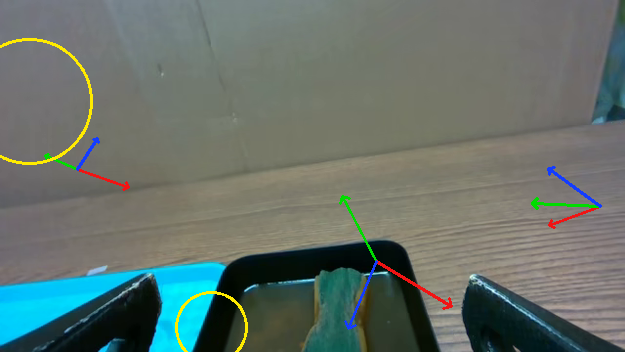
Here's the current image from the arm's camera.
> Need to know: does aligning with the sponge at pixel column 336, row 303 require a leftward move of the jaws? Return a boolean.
False
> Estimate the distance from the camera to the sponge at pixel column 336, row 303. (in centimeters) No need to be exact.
28
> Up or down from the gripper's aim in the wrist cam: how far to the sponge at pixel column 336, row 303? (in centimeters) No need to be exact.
down: 15
